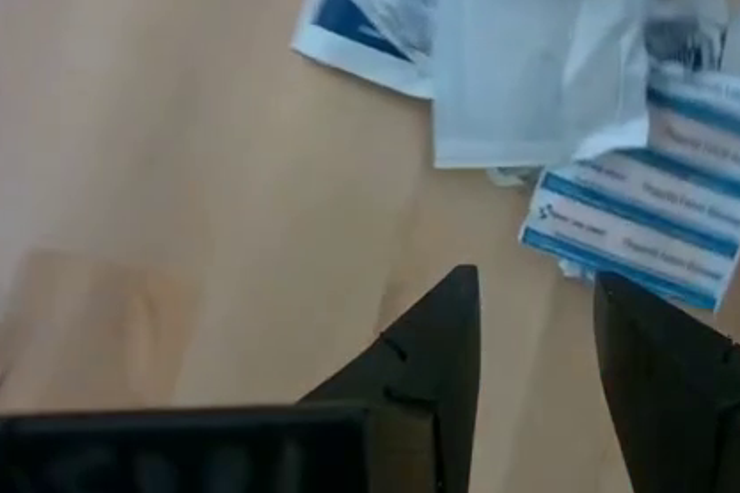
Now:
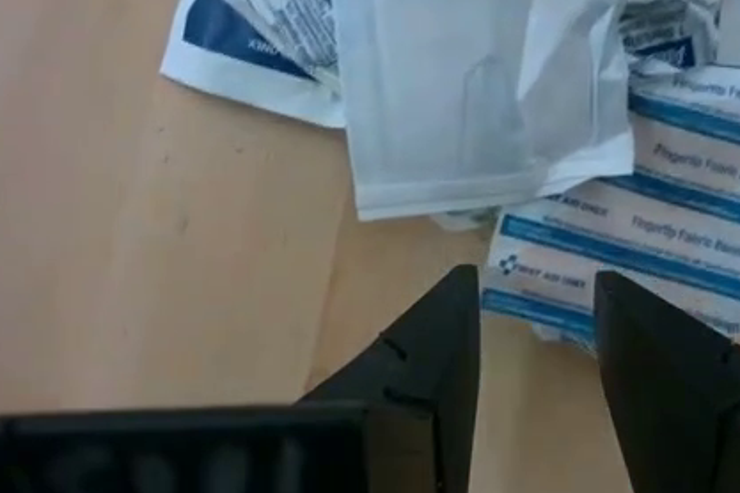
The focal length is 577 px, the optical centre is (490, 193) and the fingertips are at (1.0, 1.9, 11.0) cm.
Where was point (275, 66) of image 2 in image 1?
[382, 48]
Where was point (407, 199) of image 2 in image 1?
[474, 155]
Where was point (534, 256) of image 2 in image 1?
[565, 207]
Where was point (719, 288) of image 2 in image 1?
[707, 245]
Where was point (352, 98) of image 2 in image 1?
[440, 77]
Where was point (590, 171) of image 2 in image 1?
[613, 144]
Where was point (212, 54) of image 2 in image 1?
[333, 35]
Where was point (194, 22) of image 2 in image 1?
[321, 10]
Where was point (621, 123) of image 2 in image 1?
[640, 108]
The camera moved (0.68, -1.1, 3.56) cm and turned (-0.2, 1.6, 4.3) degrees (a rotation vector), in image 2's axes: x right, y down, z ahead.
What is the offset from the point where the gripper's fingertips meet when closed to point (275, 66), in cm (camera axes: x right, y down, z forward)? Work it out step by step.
Match in image 1: (382, 48)
Lens distortion: small
With the camera's turn undone = (382, 48) rotated by (0.2, -1.6, -4.3) degrees = (354, 54)
Parallax in x = 354 − 275 = 79 px
Pixels from centre = 354 − 490 = -136 px
Depth = (focal length × move right − pixels from centre × move ahead) / parallax = (577 × 0.68 − (-136) × 3.56) / 79 = (392.36 − (-484.16)) / 79 = 876.52 / 79 = 11.1 cm
Right of the camera = (x − centre x) × depth / focal length = (275 − 490) × 11.1 / 577 = -4.1 cm
Down from the camera = (y − centre y) × depth / focal length = (66 − 193) × 11.1 / 577 = -2.4 cm
From the fingertips = (right, down, depth) − fingertips = (-4.1, -2.4, 11.1) − (1.0, 1.9, 11.0) = (-5.1, -4.3, 0.1) cm
Between the fingers? no
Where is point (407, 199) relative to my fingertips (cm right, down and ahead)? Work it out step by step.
Match in image 1: (474, 155)
Lens distortion: small
With the camera's turn undone = (474, 155) rotated by (0.2, -1.6, -4.3) degrees = (455, 155)
Parallax in x = 455 − 407 = 48 px
Pixels from centre = 455 − 490 = -35 px
Depth = (focal length × move right − pixels from centre × move ahead) / parallax = (577 × 0.68 − (-35) × 3.56) / 48 = (392.36 − (-124.6)) / 48 = 516.96 / 48 = 10.8 cm
Right of the camera = (x − centre x) × depth / focal length = (407 − 490) × 10.8 / 577 = -1.6 cm
Down from the camera = (y − centre y) × depth / focal length = (199 − 193) × 10.8 / 577 = 0.1 cm
From the fingertips = (right, down, depth) − fingertips = (-1.6, 0.1, 10.8) − (1.0, 1.9, 11.0) = (-2.6, -1.8, -0.2) cm
Between the fingers? maybe
